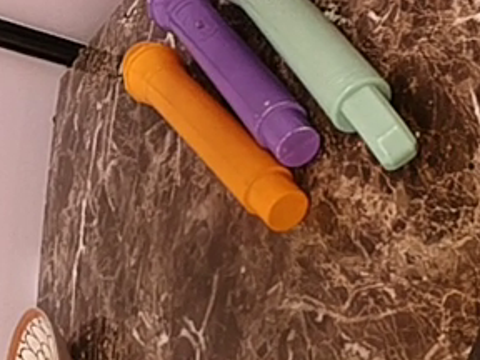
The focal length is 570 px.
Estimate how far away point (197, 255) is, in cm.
38.4
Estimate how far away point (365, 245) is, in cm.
26.1
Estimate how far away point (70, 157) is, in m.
0.656
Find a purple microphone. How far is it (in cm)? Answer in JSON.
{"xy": [272, 115], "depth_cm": 29.5}
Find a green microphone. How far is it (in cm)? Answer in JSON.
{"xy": [350, 90], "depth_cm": 24.6}
